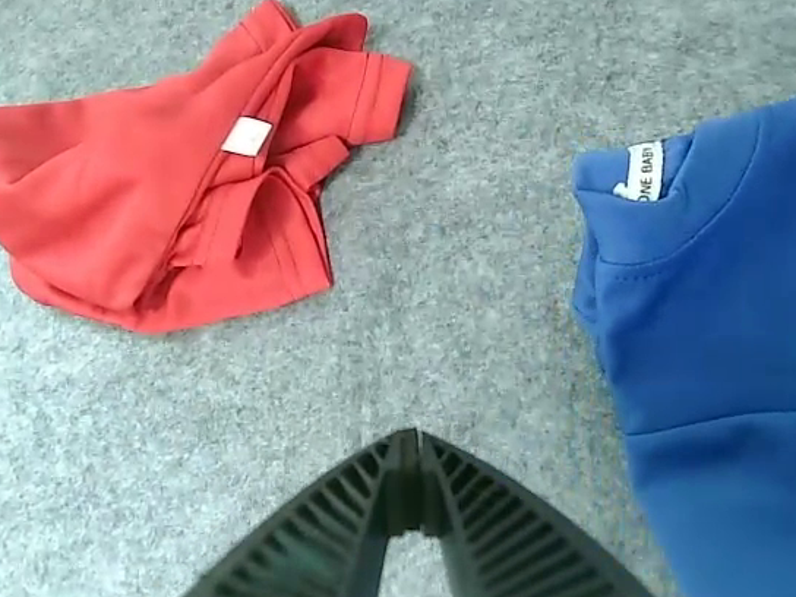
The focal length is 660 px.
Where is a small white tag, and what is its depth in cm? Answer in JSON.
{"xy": [644, 169], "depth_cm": 19.7}
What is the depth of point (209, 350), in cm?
27.5
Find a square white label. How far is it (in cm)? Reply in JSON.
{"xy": [245, 135], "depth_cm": 24.6}
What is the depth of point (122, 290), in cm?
26.4
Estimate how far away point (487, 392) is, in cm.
23.9
